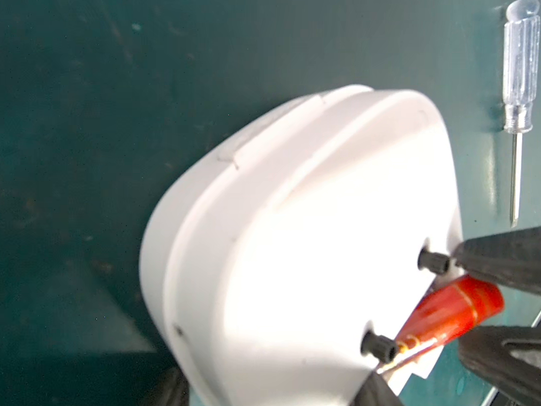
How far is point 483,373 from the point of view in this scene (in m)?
0.10

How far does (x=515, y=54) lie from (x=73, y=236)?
0.24 meters

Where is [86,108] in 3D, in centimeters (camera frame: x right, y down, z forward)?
(-3.8, -1.8, 7.0)

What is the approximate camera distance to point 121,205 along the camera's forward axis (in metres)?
0.08

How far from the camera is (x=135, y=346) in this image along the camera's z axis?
0.09m

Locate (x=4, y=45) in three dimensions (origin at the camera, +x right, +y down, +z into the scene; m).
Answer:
(-0.048, -0.027, 0.061)

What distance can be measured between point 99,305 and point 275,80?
0.238 feet

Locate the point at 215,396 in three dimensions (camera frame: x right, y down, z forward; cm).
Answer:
(-1.2, 3.9, 7.4)

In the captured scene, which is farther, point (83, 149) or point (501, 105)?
point (501, 105)

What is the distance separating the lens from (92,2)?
0.07m

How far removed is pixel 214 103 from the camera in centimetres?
8.7

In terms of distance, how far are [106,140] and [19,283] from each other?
0.03m

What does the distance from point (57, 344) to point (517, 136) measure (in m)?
0.27

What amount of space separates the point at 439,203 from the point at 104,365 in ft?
0.34

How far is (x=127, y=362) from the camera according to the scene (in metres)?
0.08

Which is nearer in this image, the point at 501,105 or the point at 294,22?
the point at 294,22

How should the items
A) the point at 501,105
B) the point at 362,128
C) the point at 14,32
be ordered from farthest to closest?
the point at 501,105, the point at 362,128, the point at 14,32

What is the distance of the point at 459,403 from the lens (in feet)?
0.78

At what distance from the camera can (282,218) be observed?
0.07 metres

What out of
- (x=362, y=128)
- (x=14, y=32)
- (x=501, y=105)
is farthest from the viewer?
(x=501, y=105)

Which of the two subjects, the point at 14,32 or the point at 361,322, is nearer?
the point at 14,32

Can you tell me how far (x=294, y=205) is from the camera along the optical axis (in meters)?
0.07

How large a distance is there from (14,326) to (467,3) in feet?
0.69
